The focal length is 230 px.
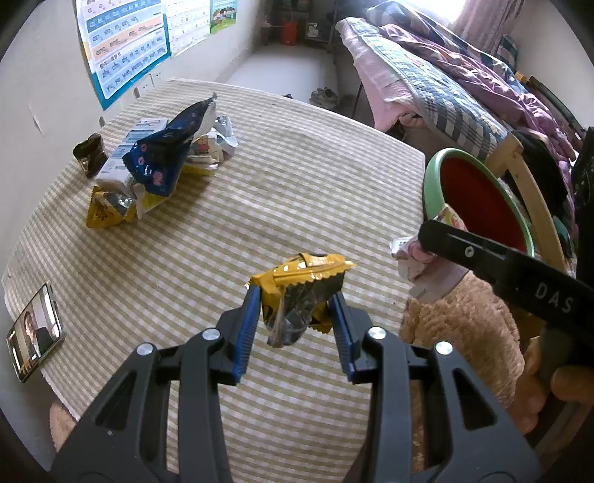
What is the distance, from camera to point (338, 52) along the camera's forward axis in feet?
5.227

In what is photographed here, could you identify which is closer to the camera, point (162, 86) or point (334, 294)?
point (334, 294)

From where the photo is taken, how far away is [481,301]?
0.151m

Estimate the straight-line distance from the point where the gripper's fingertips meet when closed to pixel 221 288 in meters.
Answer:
0.089

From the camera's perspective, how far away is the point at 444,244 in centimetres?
10.7

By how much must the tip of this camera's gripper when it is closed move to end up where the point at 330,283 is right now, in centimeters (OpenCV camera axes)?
(1.6, -1.1, -2.6)

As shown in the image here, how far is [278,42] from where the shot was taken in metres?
1.712

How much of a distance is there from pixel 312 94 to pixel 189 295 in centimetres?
129.5

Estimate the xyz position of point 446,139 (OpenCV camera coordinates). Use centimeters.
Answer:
(33.4, -20.8, 39.5)

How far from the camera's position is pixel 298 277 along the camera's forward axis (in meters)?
0.099

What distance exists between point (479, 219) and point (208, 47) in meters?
1.327

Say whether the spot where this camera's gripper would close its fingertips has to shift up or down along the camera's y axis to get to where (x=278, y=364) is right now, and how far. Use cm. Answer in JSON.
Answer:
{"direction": "down", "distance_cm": 7.2}

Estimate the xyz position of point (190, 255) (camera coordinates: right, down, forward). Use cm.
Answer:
(-9.9, 2.1, 19.9)

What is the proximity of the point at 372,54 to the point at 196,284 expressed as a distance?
86.8 cm

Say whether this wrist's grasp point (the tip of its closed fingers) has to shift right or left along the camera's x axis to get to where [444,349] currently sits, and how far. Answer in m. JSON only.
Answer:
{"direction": "right", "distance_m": 0.053}

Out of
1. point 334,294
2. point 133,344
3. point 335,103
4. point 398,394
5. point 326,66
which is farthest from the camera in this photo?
point 326,66

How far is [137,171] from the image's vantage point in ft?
0.535

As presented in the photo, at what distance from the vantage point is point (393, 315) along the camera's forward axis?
194mm

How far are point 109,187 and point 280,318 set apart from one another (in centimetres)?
23.6

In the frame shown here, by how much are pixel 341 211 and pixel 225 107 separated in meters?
0.250

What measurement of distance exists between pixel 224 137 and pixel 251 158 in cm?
4.5

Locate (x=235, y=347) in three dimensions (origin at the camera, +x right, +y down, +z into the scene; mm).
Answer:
(-21, 40, 71)

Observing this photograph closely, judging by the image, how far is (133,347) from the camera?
148 mm

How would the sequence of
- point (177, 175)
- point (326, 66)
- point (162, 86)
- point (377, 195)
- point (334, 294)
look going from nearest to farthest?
point (334, 294) < point (177, 175) < point (377, 195) < point (162, 86) < point (326, 66)

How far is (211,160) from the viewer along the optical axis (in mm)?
219

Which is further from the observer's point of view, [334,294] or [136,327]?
[136,327]

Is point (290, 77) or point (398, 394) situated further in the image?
point (290, 77)
